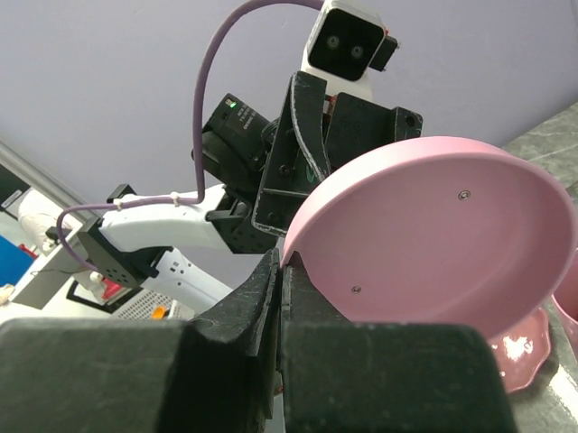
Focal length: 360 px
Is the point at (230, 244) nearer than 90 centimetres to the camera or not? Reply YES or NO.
YES
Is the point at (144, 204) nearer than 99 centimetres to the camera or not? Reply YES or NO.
YES
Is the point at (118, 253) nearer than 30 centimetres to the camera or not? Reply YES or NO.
NO
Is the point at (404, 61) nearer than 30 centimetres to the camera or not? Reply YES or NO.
NO
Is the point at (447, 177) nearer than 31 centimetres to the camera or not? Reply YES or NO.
YES
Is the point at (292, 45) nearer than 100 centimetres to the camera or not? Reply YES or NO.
YES
